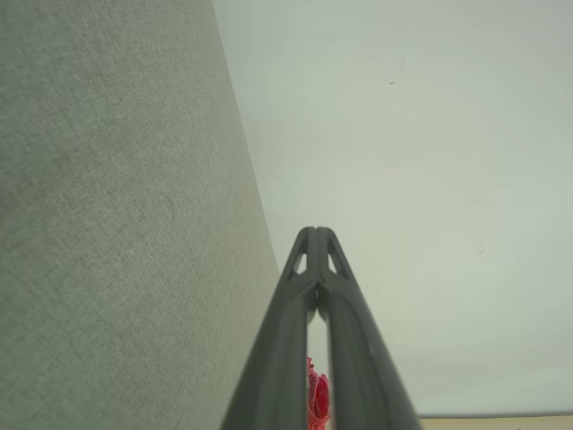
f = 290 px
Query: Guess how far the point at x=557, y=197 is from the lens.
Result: Its depth is about 50.4 centimetres.
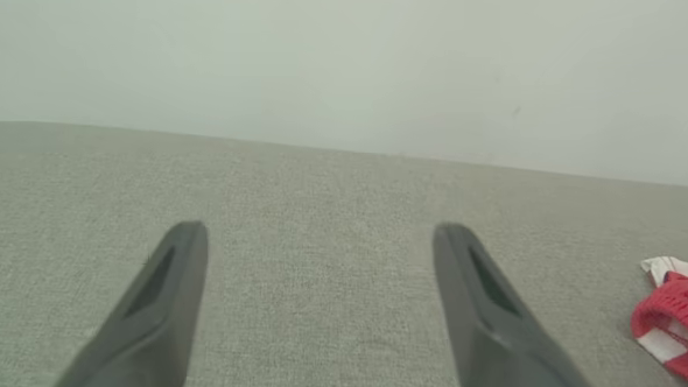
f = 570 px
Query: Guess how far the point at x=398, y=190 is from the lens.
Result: Its depth is about 41.6 centimetres.
